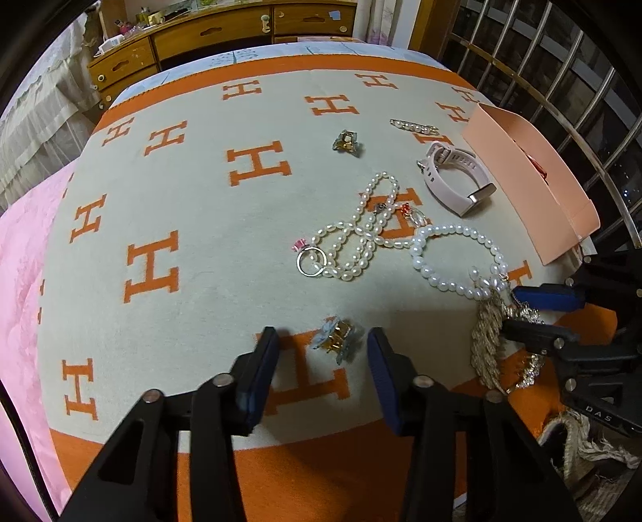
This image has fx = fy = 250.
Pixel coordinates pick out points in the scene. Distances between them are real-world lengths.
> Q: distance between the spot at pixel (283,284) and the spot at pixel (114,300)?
The estimated distance from the spot at pixel (114,300) to the spot at pixel (283,284) is 12.2 cm.
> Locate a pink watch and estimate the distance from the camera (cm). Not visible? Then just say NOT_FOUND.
(458,180), 18.2 cm
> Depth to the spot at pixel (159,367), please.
Along the camera's viewing axis, the spot at pixel (159,367) is 11.4 cm out.
